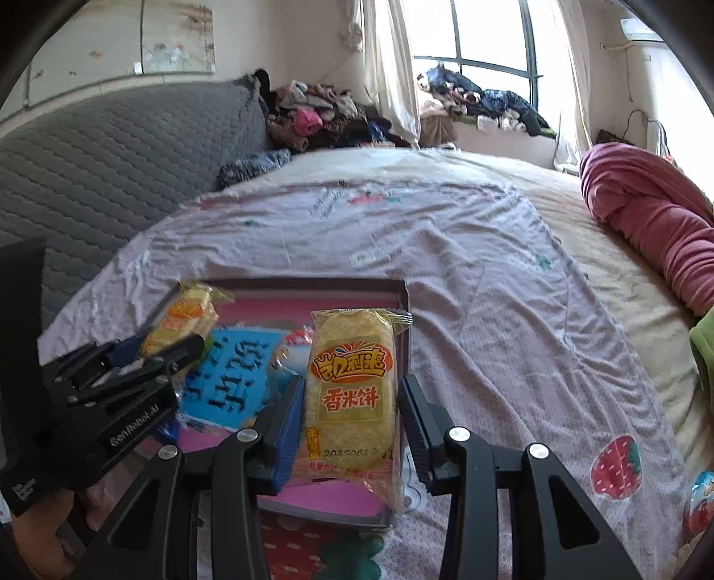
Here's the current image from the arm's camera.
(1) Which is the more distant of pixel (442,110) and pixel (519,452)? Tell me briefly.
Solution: Pixel (442,110) sits farther back.
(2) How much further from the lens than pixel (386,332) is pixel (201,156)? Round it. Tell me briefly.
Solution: 73 cm more distance.
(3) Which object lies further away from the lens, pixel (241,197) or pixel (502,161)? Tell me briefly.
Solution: That would be pixel (502,161).
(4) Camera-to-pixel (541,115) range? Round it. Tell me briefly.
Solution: It's roughly 180 cm from the lens.
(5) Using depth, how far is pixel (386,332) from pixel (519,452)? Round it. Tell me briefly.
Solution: That's roughly 8 cm.
